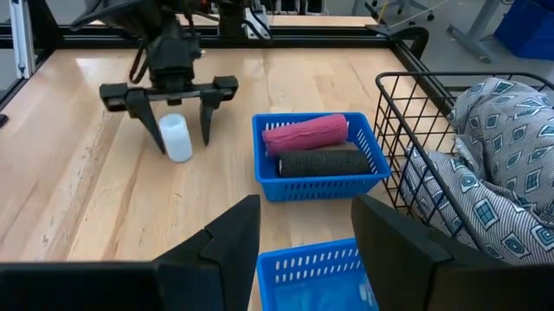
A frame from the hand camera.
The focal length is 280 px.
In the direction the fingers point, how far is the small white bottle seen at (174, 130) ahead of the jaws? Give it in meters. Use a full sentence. The forward offset of the small white bottle seen at (174, 130) from the gripper's fingertips along the tool axis is 0.253 meters.
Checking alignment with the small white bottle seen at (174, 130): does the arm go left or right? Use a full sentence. To bring the tool in line with the small white bottle seen at (174, 130), nudge it left.
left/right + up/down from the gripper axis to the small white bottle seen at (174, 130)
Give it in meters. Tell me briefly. Go 0.148 meters to the left and 0.038 meters down.
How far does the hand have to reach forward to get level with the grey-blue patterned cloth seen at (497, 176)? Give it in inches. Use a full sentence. Ignoring sideways offset, the grey-blue patterned cloth seen at (497, 176) is ahead of the fingertips along the approach axis by 6.7 inches.
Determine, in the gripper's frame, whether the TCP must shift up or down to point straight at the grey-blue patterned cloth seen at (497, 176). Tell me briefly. Go down.
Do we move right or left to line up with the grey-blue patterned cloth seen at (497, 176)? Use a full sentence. The grey-blue patterned cloth seen at (497, 176) is positioned to the gripper's right.
